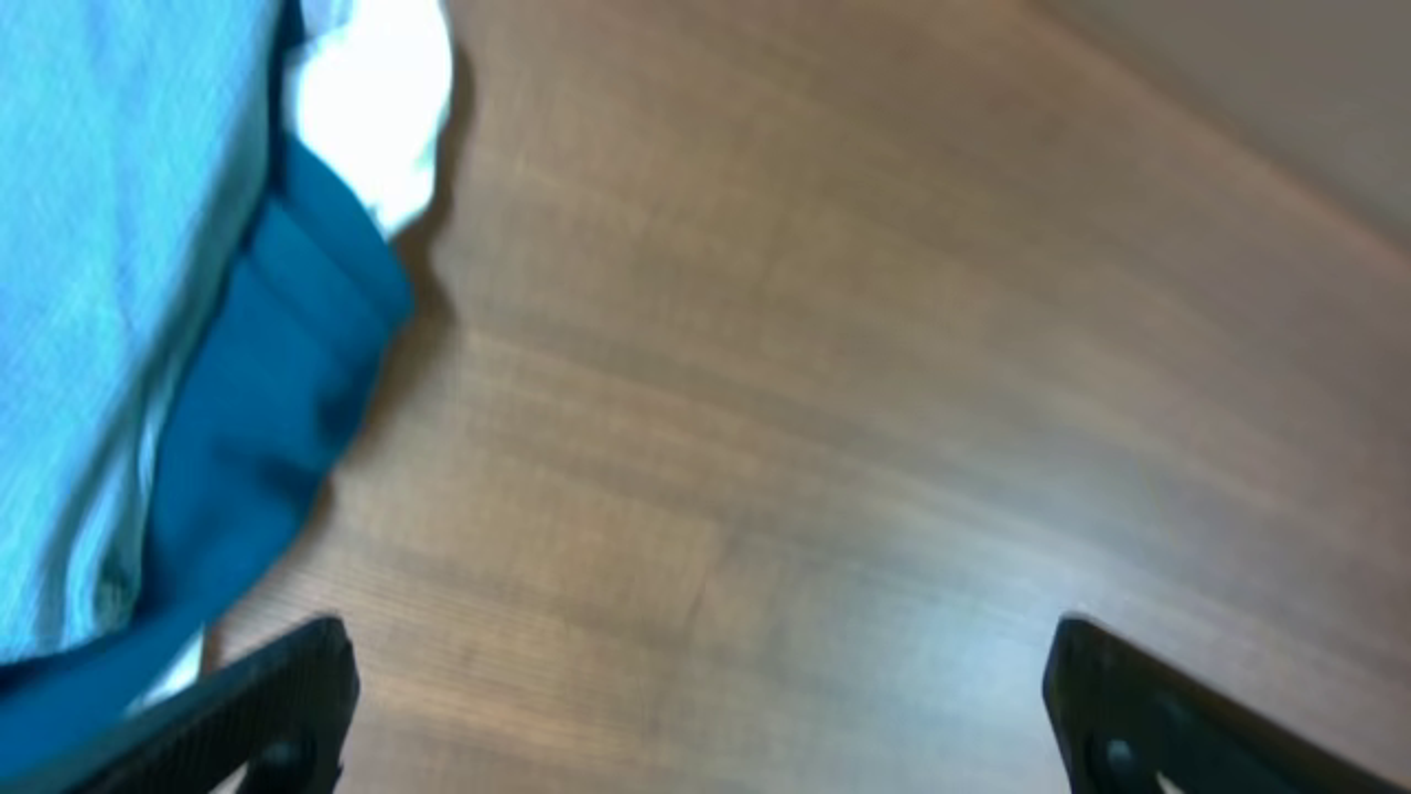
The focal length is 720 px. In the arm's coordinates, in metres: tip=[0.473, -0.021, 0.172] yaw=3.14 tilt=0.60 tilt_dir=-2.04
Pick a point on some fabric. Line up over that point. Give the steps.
Fabric: at (135, 78)
Spot straight below the gripper: (562, 518)
Offset right in the picture ~ -0.128 m
Offset up in the picture ~ 0.131 m
Picture right, in the arm's axes = (cos(yaw), sin(yaw)) = (cos(3.14), sin(3.14)) = (-1.000, 0.002)
Picture up, in the arm's axes = (-sin(yaw), cos(yaw)) = (-0.002, -1.000)
Move = offset right * picture right + offset up * picture up = -0.128 * (-1.000, 0.002) + 0.131 * (-0.002, -1.000) = (0.128, -0.131) m
Goal = tip + move = (0.473, -0.021) + (0.128, -0.131) = (0.601, -0.152) m
Length of the move = sqrt(0.128**2 + (-0.131)**2) = 0.183 m
Lined up before the move (within 0.02 m)? 0.183 >= 0.02, so no
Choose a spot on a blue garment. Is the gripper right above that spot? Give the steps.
Blue garment: at (316, 301)
Spot straight below the gripper: (562, 518)
Offset right in the picture ~ -0.078 m
Offset up in the picture ~ 0.069 m
Picture right, in the arm's axes = (cos(yaw), sin(yaw)) = (cos(3.14), sin(3.14)) = (-1.000, 0.002)
Picture up, in the arm's axes = (-sin(yaw), cos(yaw)) = (-0.002, -1.000)
Move = offset right * picture right + offset up * picture up = -0.078 * (-1.000, 0.002) + 0.069 * (-0.002, -1.000) = (0.078, -0.069) m
Goal = tip + move = (0.473, -0.021) + (0.078, -0.069) = (0.551, -0.090) m
Length of the move = sqrt(0.078**2 + (-0.069)**2) = 0.104 m
Lined up (within 0.02 m)? 0.104 >= 0.02, so no
